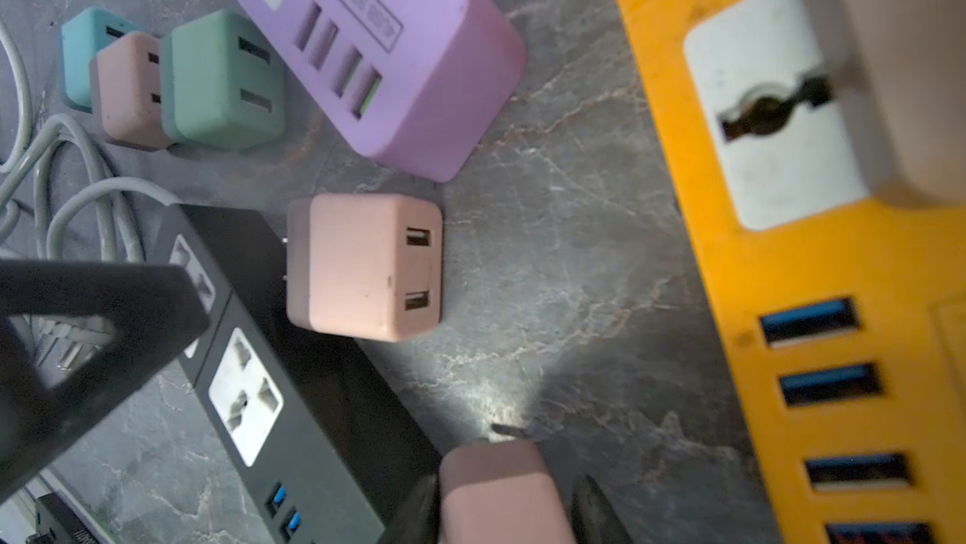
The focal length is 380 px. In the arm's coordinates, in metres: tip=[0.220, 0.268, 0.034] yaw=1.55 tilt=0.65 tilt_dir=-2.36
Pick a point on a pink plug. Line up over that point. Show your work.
Pink plug: at (502, 540)
Where the gripper would land: (535, 458)
Offset right in the picture ≈ 0.012 m (as if seen from straight overhead; perspective puts the point's pixel left of the landing spot)
Offset up in the picture ≈ 0.006 m (as if seen from straight overhead; perspective puts the point's pixel below the landing spot)
Picture right, in the arm's axes = (cos(yaw), sin(yaw)) = (cos(1.55), sin(1.55)) = (0.021, 1.000)
Picture up, in the arm's axes = (-sin(yaw), cos(yaw)) = (-1.000, 0.021)
Move = offset right * picture right + offset up * picture up = 0.012 * (0.021, 1.000) + 0.006 * (-1.000, 0.021) = (-0.006, 0.012) m
Goal = tip + move = (0.220, 0.268) + (-0.006, 0.012) = (0.214, 0.280) m
Length of the move = sqrt((-0.006)^2 + 0.012^2) = 0.013 m
Already lined up (within 0.02 m)? 0.013 < 0.02, so yes
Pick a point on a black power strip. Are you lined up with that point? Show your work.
Black power strip: at (287, 424)
Where the gripper would land: (535, 458)
Offset right in the picture ≈ -0.072 m
Offset up in the picture ≈ 0.008 m
Picture right, in the arm's axes = (cos(yaw), sin(yaw)) = (cos(1.55), sin(1.55)) = (0.021, 1.000)
Picture up, in the arm's axes = (-sin(yaw), cos(yaw)) = (-1.000, 0.021)
Move = offset right * picture right + offset up * picture up = -0.072 * (0.021, 1.000) + 0.008 * (-1.000, 0.021) = (-0.010, -0.072) m
Goal = tip + move = (0.220, 0.268) + (-0.010, -0.072) = (0.210, 0.196) m
Length of the move = sqrt((-0.010)^2 + (-0.072)^2) = 0.073 m
Lined up (within 0.02 m)? 0.073 >= 0.02, so no
